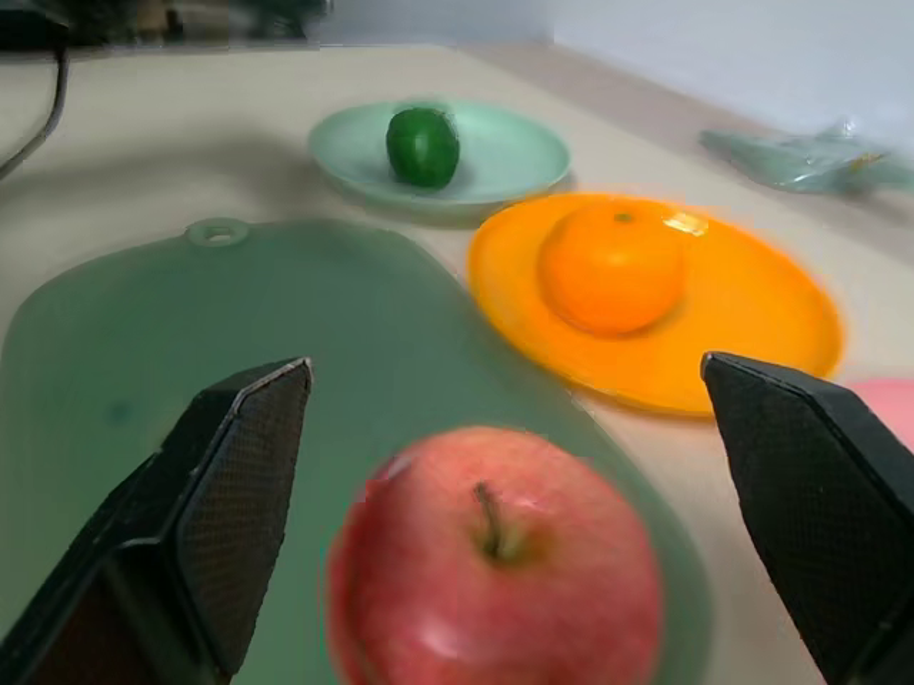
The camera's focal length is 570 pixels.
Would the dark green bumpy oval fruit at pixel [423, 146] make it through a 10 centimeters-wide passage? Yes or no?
Yes.
